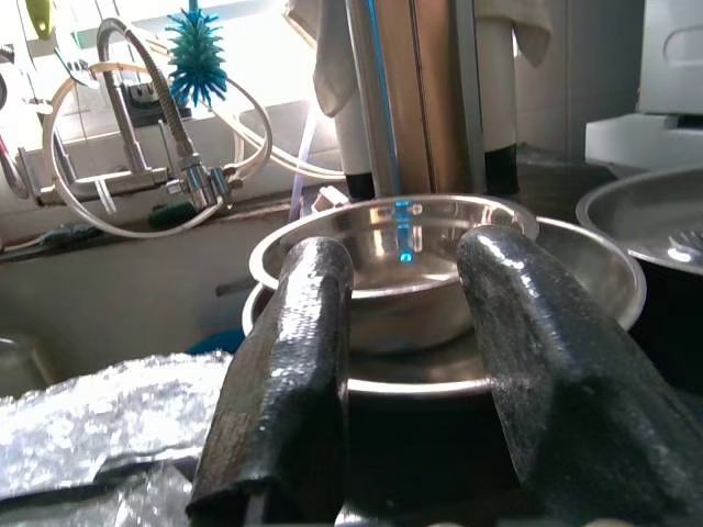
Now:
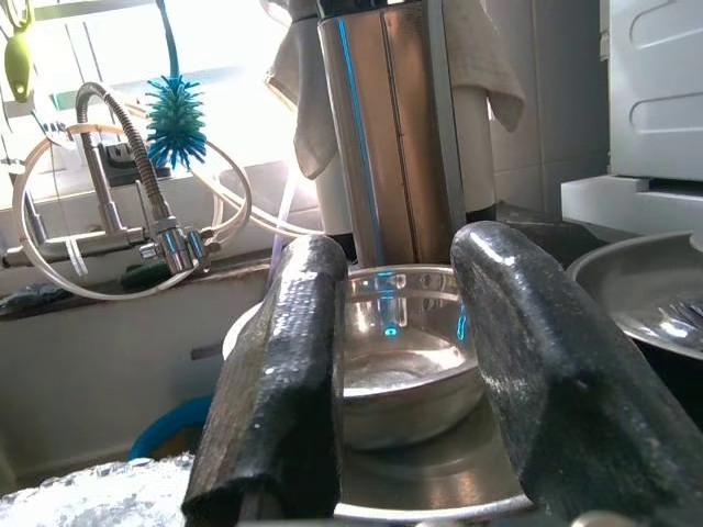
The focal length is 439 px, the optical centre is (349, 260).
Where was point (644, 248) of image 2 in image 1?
[661, 181]
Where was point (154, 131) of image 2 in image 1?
[175, 67]
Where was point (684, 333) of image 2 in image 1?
[688, 257]
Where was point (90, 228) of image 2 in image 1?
[117, 169]
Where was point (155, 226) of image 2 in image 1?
[179, 163]
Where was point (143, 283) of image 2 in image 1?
[169, 222]
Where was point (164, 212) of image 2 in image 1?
[187, 149]
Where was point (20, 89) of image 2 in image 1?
[42, 26]
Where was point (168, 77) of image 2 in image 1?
[187, 10]
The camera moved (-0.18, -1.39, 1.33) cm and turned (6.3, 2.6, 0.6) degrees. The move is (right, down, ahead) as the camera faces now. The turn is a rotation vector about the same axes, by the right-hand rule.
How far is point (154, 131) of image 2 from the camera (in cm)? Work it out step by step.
In image 1: (175, 67)
Lens distortion: small
Without the rotation = (175, 67) rotated by (-6.3, -2.6, -0.6) degrees = (157, 121)
Parallax in y = 121 − 131 = -10 px
Pixels from centre = 121 − 260 = -139 px
Depth = (focal length × move down − pixels from centre × move ahead) / parallax = (439 × (-1.39) − (-139) × 1.33) / (-10) = (-610.21 − (-184.87)) / (-10) = -425.34 / (-10) = 42.5 cm
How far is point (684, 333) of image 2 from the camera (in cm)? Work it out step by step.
In image 1: (688, 257)
Lens distortion: small
Without the rotation = (688, 257) rotated by (-6.3, -2.6, -0.6) degrees = (659, 301)
Parallax in y = 301 − 333 = -32 px
Pixels from centre = 301 − 260 = 41 px
Depth = (focal length × move down − pixels from centre × move ahead) / parallax = (439 × (-1.39) − 41 × 1.33) / (-32) = (-610.21 − 54.53) / (-32) = -664.74 / (-32) = 20.8 cm
